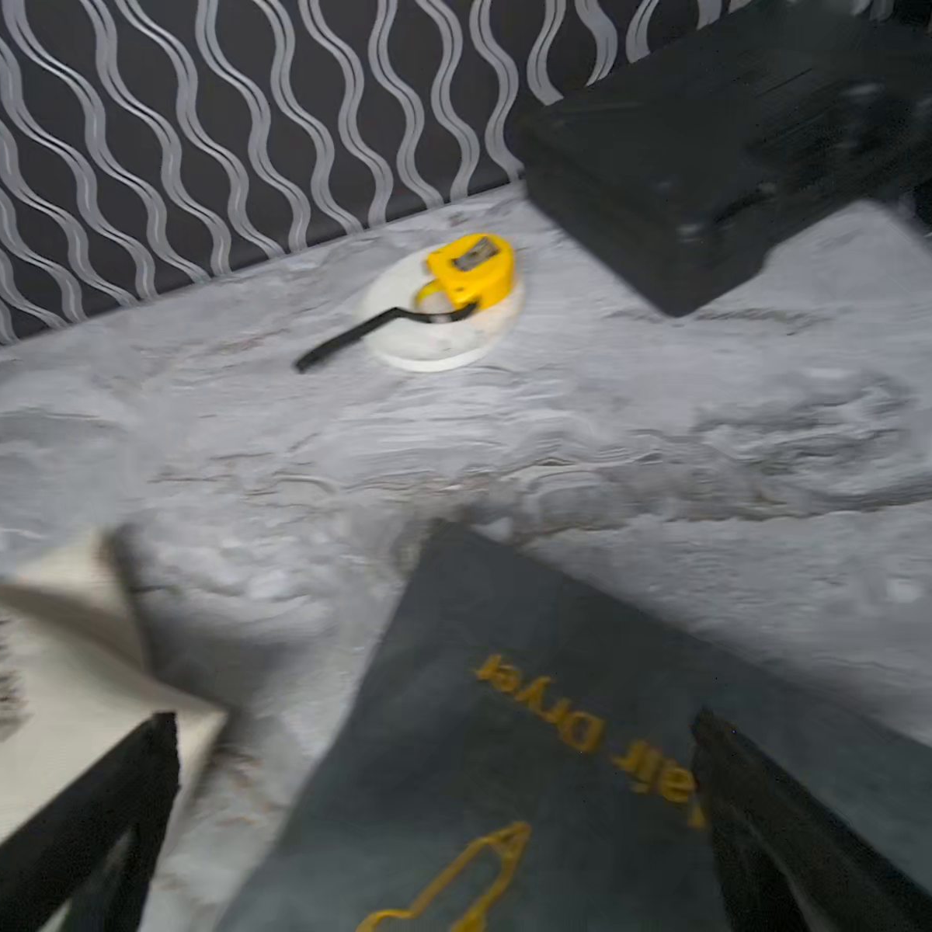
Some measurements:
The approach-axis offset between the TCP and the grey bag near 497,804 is four centimetres.
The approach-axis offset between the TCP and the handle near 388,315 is thirty-three centimetres.
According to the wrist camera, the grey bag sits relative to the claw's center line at seven centimetres down.
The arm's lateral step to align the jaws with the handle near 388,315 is four centimetres to the left.
